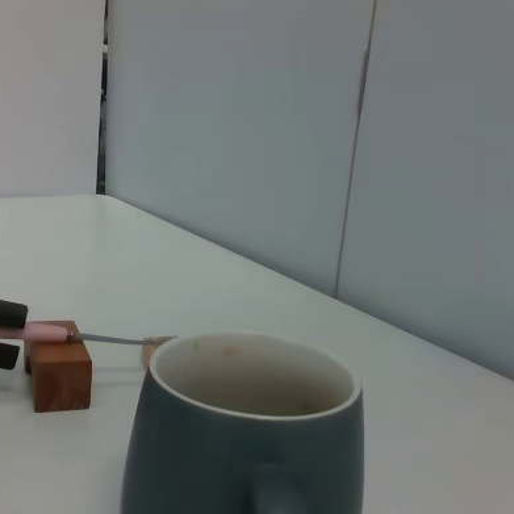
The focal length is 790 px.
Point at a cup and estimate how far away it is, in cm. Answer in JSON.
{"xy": [243, 476], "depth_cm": 25.4}
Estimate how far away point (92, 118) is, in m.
0.93
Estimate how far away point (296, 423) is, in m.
0.26
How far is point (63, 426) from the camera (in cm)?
41.5
